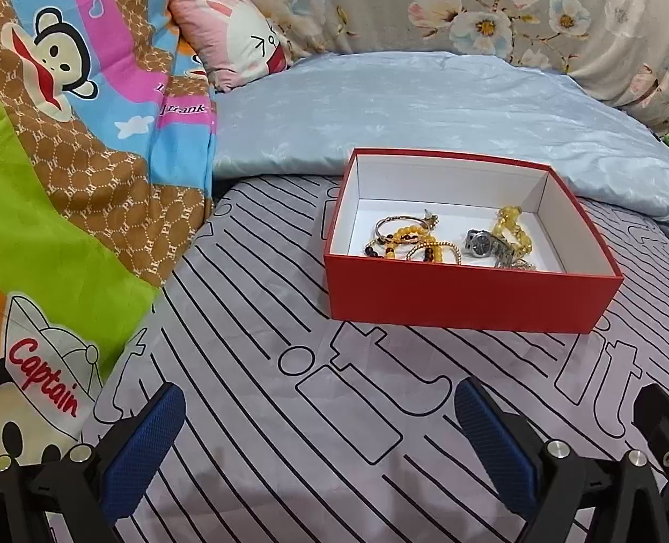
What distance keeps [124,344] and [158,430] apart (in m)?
0.241

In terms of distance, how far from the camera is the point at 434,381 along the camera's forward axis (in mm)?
209

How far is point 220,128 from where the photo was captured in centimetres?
51.5

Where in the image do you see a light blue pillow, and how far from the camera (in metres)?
[451,109], 0.528 metres

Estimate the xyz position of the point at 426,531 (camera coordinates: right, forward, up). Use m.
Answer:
(0.055, 0.138, -0.145)

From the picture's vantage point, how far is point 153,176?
0.394m

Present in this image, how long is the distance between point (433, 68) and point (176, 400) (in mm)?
1045

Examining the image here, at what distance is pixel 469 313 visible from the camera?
0.223 metres

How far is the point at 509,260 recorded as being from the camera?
27.6cm

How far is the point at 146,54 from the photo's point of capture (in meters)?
0.496

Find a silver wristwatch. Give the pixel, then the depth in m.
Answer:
[483, 244], 0.288 m

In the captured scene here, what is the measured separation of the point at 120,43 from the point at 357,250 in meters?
0.568

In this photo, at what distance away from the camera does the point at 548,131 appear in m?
0.472

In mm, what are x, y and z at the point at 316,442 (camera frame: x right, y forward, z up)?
(-10, 185, -106)

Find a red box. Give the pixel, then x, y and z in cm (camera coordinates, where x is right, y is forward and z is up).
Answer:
(470, 296), at (9.3, 21.1, -1.6)

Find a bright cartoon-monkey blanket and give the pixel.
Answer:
[22,178]

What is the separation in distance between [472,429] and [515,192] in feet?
1.068

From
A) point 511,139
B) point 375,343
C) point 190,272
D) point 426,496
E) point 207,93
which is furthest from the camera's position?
point 207,93

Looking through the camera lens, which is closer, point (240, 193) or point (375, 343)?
point (375, 343)

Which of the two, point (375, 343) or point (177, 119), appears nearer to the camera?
point (375, 343)

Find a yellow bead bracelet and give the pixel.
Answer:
(513, 229)

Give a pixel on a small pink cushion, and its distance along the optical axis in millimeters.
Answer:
(236, 39), 705 millimeters

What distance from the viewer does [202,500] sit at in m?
0.155
